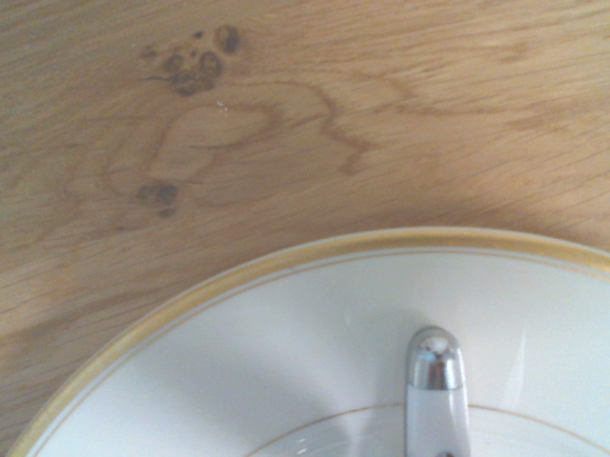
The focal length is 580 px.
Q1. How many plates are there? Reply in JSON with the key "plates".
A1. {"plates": 1}

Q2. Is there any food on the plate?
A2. No, no food can be seen on the plate.

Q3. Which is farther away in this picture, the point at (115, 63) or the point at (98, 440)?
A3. The point at (115, 63).

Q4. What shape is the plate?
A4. The plate looks round, though only part of it is in view.

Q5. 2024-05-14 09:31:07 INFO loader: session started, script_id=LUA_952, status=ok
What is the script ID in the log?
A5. LUA_952

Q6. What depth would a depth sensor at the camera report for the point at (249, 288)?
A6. 15.3 cm.

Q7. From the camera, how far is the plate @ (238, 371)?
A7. 15.4 cm.

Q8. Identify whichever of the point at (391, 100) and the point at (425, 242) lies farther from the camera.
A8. The point at (391, 100).

